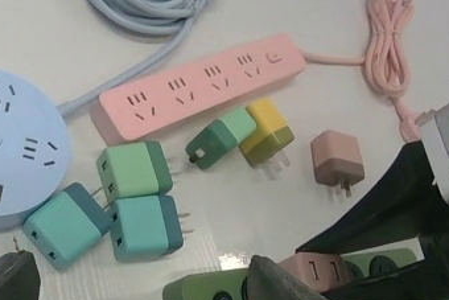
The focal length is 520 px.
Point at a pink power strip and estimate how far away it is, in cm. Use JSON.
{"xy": [131, 111], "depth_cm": 39.1}
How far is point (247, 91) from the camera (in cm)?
45.3
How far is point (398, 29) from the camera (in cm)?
59.5
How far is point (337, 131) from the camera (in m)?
0.527
